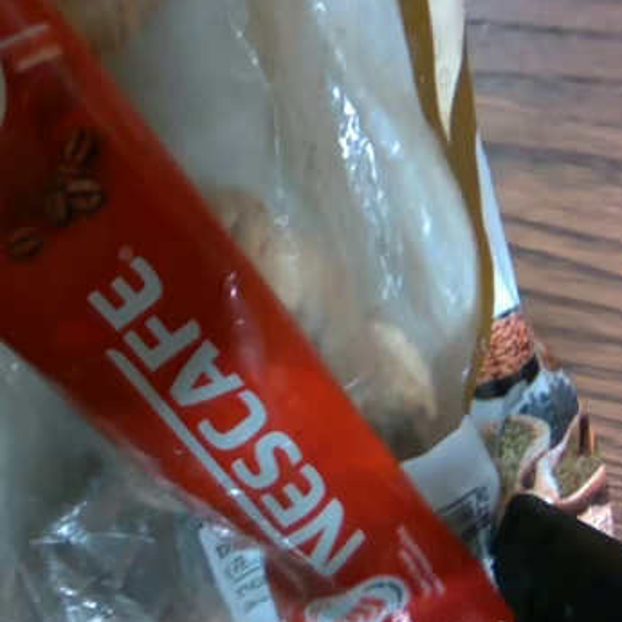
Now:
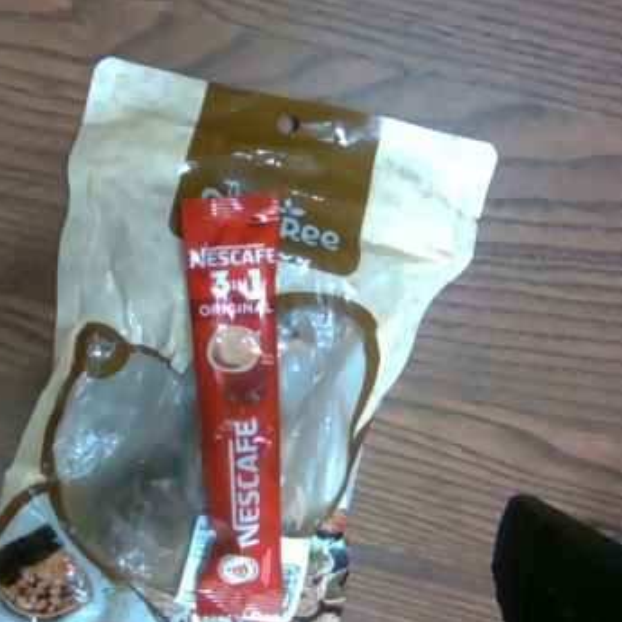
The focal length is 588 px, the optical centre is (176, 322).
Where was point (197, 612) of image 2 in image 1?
out of view
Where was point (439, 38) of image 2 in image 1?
out of view
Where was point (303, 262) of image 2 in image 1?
out of view
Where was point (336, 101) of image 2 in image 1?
out of view
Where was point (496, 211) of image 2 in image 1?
out of view
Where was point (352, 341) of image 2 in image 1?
out of view
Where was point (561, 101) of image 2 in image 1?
out of view
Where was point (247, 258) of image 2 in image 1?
out of view
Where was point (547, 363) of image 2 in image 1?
out of view
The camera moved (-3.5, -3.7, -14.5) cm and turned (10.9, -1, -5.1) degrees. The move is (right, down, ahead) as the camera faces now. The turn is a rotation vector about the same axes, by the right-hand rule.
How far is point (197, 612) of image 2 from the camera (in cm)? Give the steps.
Same point in image 1: out of view, so can't triangulate
Depth ≈ 22.7 cm
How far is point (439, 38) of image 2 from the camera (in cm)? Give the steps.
Same point in image 1: out of view, so can't triangulate
Depth ≈ 22.0 cm
